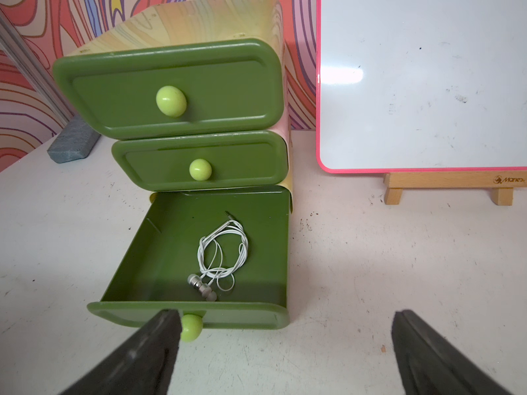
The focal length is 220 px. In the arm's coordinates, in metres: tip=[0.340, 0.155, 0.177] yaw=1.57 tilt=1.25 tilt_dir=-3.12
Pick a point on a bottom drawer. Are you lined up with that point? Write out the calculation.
Bottom drawer: pixel (138, 255)
Where the gripper would land if lowered straight down: (301, 386)
Offset right in the picture ≈ -0.208 m
Offset up in the picture ≈ 0.121 m
Picture right, in the arm's axes = (cos(yaw), sin(yaw)) = (cos(1.57), sin(1.57)) = (0.001, 1.000)
Picture up, in the arm's axes = (-sin(yaw), cos(yaw)) = (-1.000, 0.001)
Move = offset right · picture right + offset up · picture up = -0.208 · (0.001, 1.000) + 0.121 · (-1.000, 0.001) = (-0.121, -0.208) m
Goal = tip + move = (0.340, 0.155) + (-0.121, -0.208) = (0.219, -0.053) m
Length of the move = √((-0.121)² + (-0.208)²) = 0.241 m
Lined up (within 0.02 m)? 0.241 ≥ 0.02, so no
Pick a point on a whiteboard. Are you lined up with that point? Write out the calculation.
Whiteboard: pixel (464, 86)
Where the gripper would land if lowered straight down: (301, 386)
Offset right in the picture ≈ 0.221 m
Offset up in the picture ≈ 0.265 m
Picture right, in the arm's axes = (cos(yaw), sin(yaw)) = (cos(1.57), sin(1.57)) = (0.001, 1.000)
Picture up, in the arm's axes = (-sin(yaw), cos(yaw)) = (-1.000, 0.001)
Move = offset right · picture right + offset up · picture up = 0.221 · (0.001, 1.000) + 0.265 · (-1.000, 0.001) = (-0.265, 0.221) m
Goal = tip + move = (0.340, 0.155) + (-0.265, 0.221) = (0.075, 0.376) m
Length of the move = √((-0.265)² + 0.221²) = 0.345 m
Lined up (within 0.02 m)? 0.345 ≥ 0.02, so no
